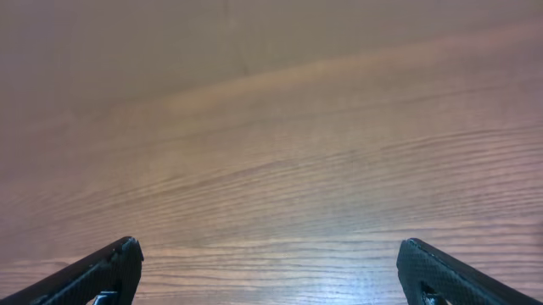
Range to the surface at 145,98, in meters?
0.623 m
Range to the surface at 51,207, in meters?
0.447 m
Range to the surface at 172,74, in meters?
0.587 m
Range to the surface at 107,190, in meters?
0.445 m
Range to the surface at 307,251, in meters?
0.300 m
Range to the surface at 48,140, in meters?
0.604 m
